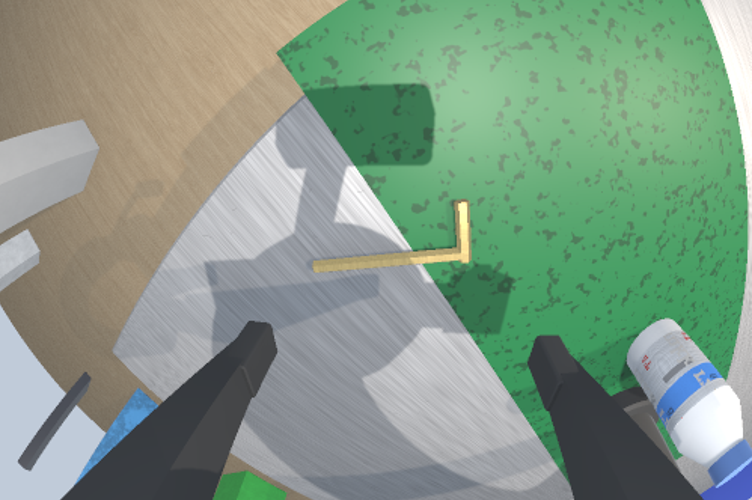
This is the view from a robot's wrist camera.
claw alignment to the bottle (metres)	0.17 to the right / 0.06 down
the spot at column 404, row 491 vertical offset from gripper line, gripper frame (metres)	0.29 down
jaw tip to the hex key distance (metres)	0.07
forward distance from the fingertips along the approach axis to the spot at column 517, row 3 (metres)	0.07
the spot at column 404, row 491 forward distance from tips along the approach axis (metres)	0.08
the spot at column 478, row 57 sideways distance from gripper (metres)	0.03 to the right
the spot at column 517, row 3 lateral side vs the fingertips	right
